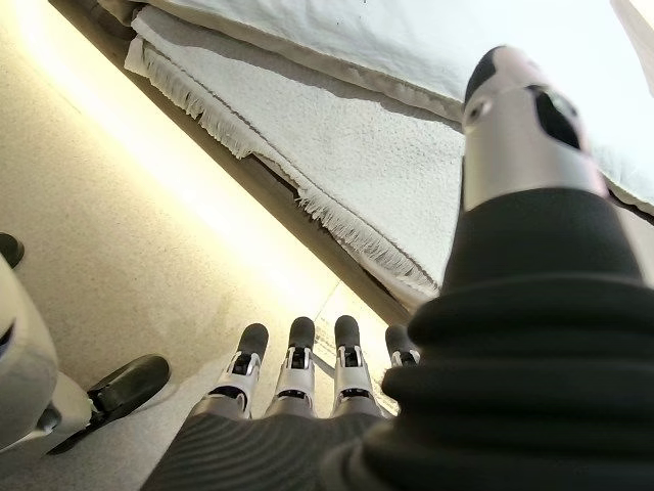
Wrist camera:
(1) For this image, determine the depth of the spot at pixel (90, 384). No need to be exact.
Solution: 53 cm
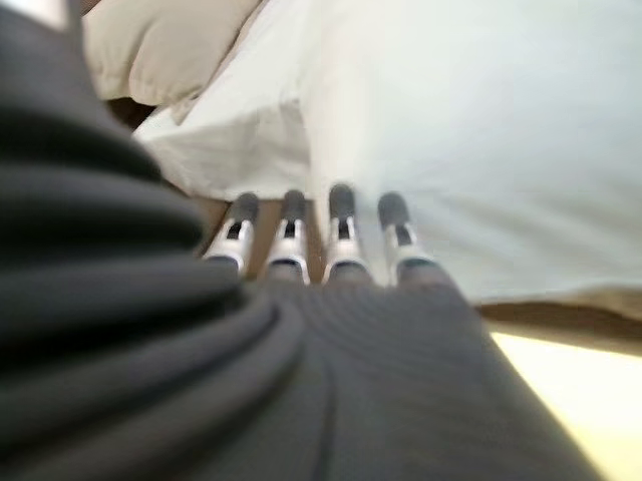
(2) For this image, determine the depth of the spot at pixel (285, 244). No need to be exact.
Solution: 11 cm
